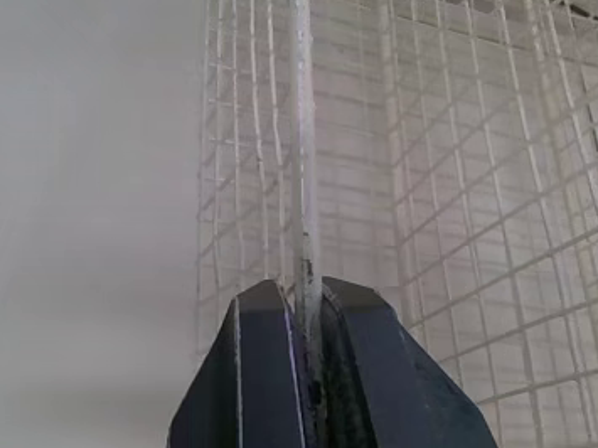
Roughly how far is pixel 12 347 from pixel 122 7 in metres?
0.128

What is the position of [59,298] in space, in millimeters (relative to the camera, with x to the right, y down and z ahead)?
(-70, 22, 187)

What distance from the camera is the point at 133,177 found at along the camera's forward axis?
21.1cm

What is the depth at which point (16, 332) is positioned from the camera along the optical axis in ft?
0.584

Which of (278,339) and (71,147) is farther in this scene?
(71,147)

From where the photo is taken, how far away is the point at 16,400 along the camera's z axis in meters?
0.171

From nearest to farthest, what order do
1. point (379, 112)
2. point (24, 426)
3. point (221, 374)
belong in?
1. point (221, 374)
2. point (24, 426)
3. point (379, 112)

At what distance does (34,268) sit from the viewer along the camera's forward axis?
18.7 cm

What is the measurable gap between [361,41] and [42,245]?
0.501 ft

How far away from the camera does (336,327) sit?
0.079 meters

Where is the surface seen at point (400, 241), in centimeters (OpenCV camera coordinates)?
(3.6, 0.6, 24.1)

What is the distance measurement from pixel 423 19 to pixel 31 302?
0.198m

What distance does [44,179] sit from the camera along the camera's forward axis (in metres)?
0.199

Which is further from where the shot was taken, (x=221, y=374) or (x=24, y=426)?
(x=24, y=426)

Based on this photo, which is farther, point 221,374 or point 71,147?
point 71,147

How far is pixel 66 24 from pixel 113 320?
0.347 ft

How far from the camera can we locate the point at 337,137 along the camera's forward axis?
25.0cm

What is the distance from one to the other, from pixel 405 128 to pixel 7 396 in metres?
0.173

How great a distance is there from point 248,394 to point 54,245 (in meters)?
0.142

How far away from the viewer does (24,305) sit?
182 millimetres

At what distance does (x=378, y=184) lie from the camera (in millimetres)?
249

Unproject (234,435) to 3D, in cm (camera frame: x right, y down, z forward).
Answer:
(-0.6, 2.1, 6.4)

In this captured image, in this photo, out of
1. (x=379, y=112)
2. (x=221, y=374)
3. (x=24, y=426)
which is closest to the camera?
(x=221, y=374)
